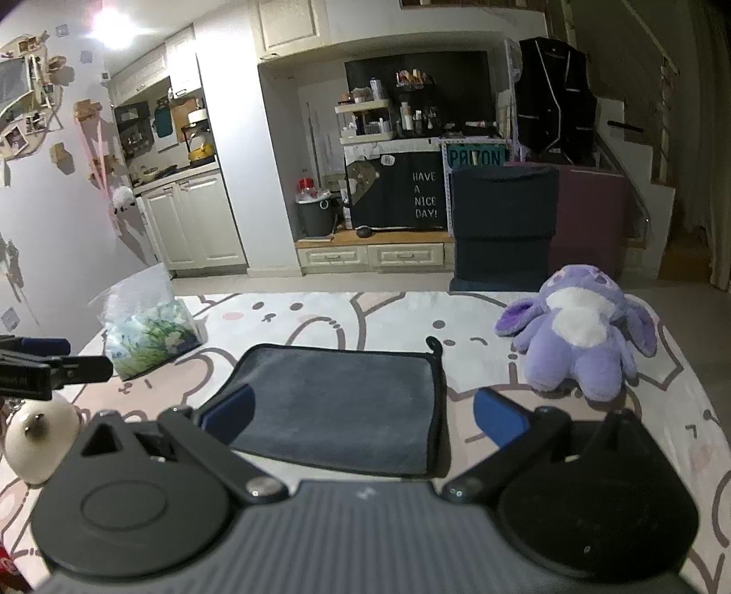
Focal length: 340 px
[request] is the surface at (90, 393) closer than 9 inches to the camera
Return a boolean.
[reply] false
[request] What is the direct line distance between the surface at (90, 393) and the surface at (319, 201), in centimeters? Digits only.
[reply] 190.1
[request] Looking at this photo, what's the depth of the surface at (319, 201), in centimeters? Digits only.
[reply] 214.8
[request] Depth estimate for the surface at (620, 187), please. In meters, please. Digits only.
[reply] 1.336
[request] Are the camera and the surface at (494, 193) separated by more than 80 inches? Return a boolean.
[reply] false
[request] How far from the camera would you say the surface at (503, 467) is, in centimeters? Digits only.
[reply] 6.1
